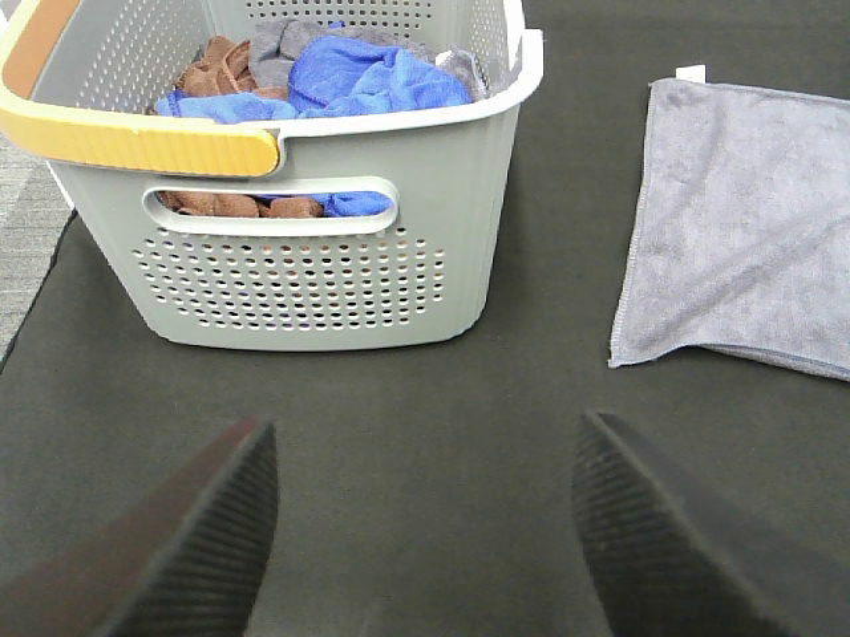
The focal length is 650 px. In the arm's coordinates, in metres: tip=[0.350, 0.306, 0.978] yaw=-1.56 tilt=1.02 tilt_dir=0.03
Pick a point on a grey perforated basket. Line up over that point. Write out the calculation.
Grey perforated basket: at (319, 266)
Going straight down, the gripper lands: below the image
Offset right in the image ≈ -0.055 m
Offset up in the image ≈ 0.176 m
Image right, in the arm's axes = (cos(yaw), sin(yaw)) = (cos(-1.56), sin(-1.56)) = (0.011, -1.000)
Image up, in the arm's axes = (-sin(yaw), cos(yaw)) = (1.000, 0.011)
Move = offset right × image right + offset up × image up = -0.055 × (0.011, -1.000) + 0.176 × (1.000, 0.011) = (0.175, 0.057) m
New position = tip + move = (0.350, 0.306) + (0.175, 0.057) = (0.525, 0.363) m
Length of the move = √(0.175² + 0.057²) = 0.184 m
Lined up before moving (within 0.02 m)? 0.184 ≥ 0.02, so no
